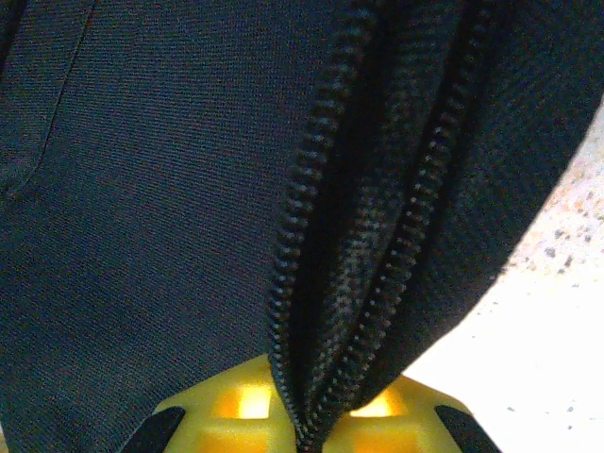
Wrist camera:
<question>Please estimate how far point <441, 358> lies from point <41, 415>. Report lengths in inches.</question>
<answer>7.2 in</answer>
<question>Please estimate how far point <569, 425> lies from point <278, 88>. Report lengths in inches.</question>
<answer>6.1 in</answer>
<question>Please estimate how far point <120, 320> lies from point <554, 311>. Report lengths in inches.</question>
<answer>7.0 in</answer>
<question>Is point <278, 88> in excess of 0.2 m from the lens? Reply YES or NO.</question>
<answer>NO</answer>
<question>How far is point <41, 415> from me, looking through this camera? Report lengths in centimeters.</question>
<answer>17.3 cm</answer>
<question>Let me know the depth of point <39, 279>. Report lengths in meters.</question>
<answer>0.195 m</answer>
